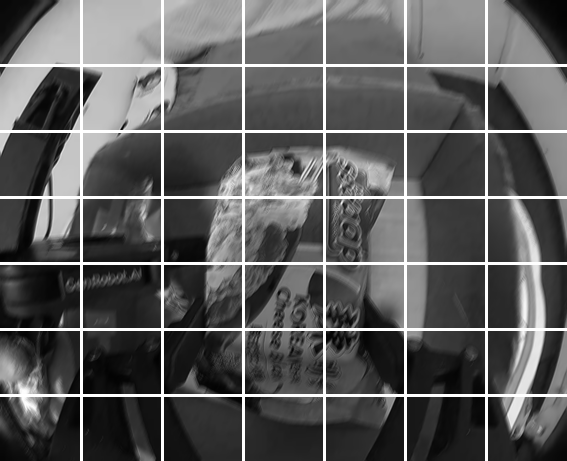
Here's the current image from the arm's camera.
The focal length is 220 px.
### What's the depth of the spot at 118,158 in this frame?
~188 mm

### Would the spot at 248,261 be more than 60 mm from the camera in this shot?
Yes

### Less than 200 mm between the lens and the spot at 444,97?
Yes

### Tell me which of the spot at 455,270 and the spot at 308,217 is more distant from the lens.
The spot at 455,270

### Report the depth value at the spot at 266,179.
~105 mm

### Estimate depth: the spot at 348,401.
~87 mm

